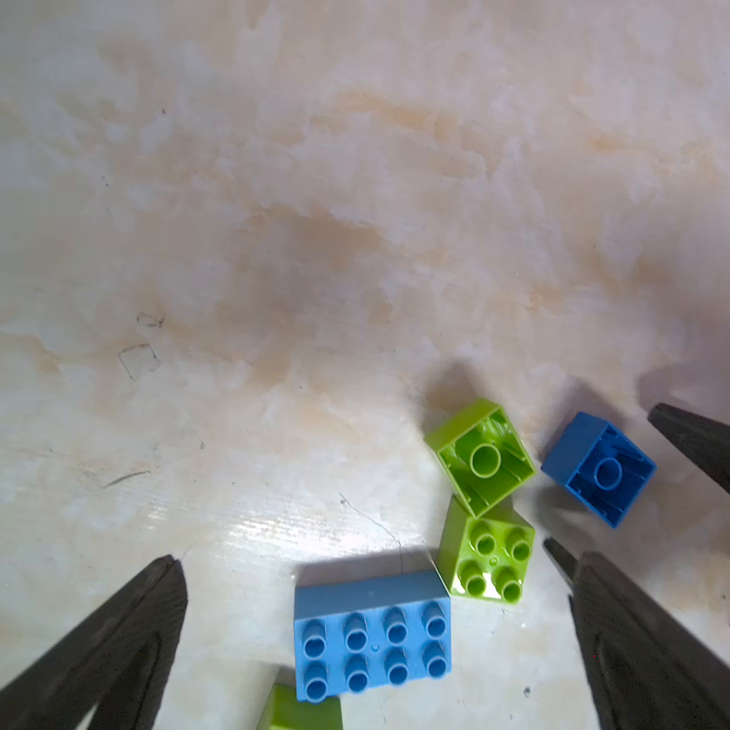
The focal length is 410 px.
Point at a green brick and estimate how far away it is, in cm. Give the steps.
Position in the image: (479, 449)
Edge pixels: (449, 476), (517, 435)
Size in pixels = sqrt((517 - 449)**2 + (476 - 435)**2) = 79 px
Physical size ~ 3.1 cm
Distance from the camera = focal length * physical size / size in pixels = 410 * 3.1 / 79 = 16.1 cm
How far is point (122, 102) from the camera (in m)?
0.152
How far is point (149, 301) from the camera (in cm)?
15.8
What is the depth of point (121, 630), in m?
0.070
